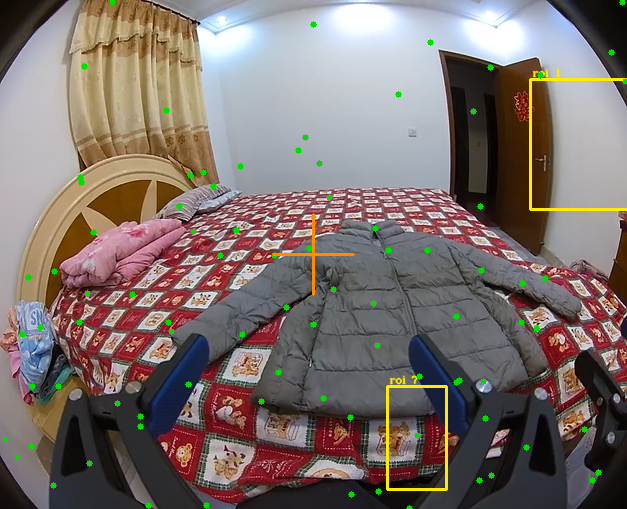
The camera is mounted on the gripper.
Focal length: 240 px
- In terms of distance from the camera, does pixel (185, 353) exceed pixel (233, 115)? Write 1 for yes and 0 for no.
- 0
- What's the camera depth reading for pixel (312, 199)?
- 1.42 m
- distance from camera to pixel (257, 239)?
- 0.90 m
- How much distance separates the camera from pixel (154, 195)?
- 1.40 m
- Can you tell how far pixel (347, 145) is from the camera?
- 2.24 m
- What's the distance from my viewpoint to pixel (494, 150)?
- 2.83 m
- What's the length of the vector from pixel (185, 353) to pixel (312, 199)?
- 1.41 m
